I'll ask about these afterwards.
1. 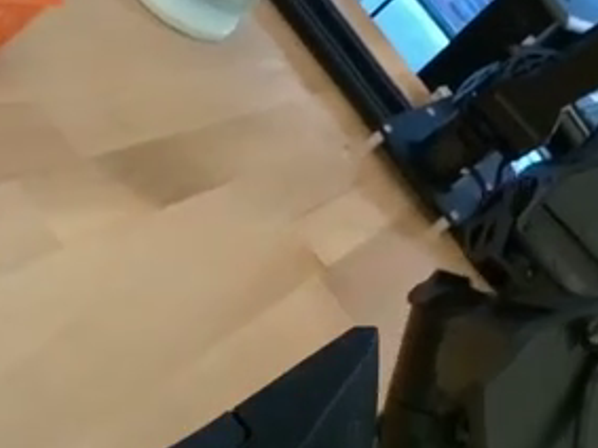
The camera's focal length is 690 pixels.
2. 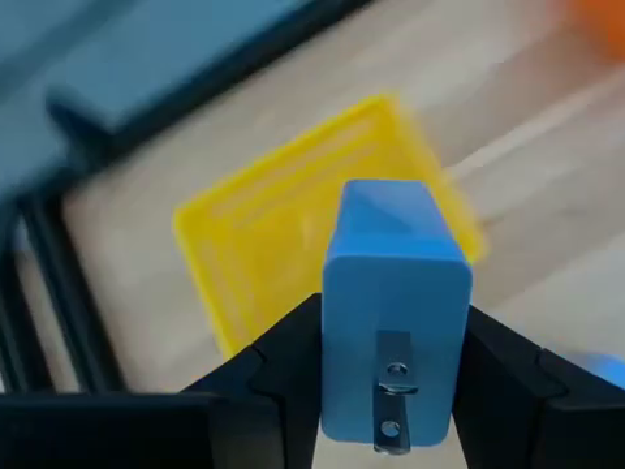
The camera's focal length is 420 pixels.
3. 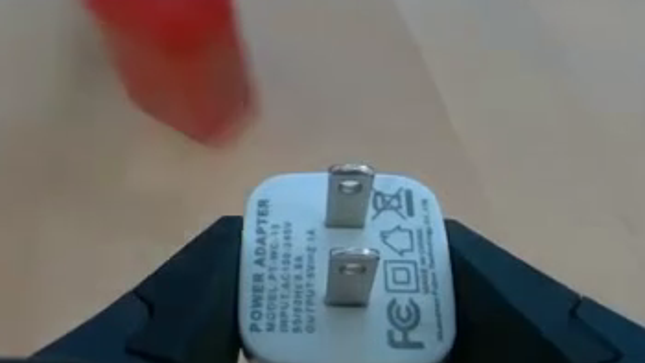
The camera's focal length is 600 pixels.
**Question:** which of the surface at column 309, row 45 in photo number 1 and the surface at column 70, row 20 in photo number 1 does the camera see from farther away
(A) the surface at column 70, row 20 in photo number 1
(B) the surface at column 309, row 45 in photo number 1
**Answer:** B

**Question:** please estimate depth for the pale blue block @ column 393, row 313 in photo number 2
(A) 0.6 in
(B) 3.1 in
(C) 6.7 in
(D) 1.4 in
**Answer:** B

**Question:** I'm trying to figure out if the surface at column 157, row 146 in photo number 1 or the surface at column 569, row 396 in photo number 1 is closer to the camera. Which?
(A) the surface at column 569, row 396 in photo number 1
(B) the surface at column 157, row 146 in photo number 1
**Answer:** A

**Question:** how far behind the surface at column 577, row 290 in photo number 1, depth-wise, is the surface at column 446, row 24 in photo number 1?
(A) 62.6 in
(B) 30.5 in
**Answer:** B

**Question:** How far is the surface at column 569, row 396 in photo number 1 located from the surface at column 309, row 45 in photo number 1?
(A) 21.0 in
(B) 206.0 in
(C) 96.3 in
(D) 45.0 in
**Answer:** A

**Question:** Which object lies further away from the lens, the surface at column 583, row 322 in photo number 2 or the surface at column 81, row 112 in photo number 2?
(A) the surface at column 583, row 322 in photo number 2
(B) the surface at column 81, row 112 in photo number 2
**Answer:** B

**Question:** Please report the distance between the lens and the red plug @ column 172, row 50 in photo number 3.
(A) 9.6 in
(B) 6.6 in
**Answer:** B

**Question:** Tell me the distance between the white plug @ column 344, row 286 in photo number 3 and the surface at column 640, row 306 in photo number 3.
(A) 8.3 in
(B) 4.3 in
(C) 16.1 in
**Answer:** B

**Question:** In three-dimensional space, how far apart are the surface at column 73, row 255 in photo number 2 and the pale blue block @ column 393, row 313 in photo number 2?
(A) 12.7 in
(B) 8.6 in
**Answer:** A

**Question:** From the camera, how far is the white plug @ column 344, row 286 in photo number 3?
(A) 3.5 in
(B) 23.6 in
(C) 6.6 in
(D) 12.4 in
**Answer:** A

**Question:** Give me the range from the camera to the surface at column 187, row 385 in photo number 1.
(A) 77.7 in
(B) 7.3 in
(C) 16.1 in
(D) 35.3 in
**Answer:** C

